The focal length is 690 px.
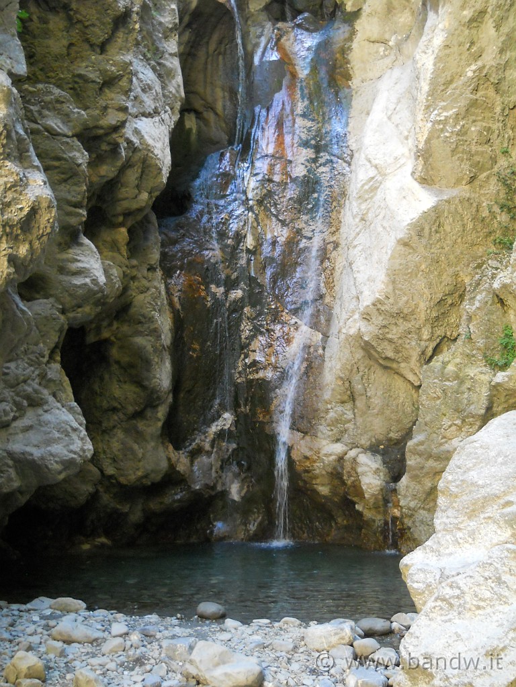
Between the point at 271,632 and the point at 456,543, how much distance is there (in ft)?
7.52

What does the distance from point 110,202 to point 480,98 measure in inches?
201

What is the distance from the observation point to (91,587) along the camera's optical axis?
24.5 ft

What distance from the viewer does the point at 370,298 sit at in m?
10.1

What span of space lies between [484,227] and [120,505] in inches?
268

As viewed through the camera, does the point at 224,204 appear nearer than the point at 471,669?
No

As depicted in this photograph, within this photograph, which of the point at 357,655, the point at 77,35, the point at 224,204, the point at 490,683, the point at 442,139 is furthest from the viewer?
the point at 224,204

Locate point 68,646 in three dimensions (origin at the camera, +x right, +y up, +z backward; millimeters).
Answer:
(-1414, -2260, -5176)

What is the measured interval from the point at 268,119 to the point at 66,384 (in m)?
7.98

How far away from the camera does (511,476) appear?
4.21 m

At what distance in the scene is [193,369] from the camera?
11.5 metres

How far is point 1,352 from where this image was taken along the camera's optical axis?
494 cm

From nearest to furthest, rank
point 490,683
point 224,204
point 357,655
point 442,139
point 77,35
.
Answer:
point 490,683, point 357,655, point 77,35, point 442,139, point 224,204

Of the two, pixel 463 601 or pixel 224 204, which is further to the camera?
pixel 224 204

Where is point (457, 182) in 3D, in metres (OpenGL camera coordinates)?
(2.76, 2.23, -9.61)

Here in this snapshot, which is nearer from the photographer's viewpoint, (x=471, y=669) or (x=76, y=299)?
(x=471, y=669)

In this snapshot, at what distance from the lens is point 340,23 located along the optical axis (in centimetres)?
1367

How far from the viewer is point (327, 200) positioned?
1222cm

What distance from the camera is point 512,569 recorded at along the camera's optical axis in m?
3.59

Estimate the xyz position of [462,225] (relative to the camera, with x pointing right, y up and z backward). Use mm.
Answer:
(2836, 1635, -9633)

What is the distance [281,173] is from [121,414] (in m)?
5.36

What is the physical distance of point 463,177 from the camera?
9.57m

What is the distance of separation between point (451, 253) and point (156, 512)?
6.06 metres
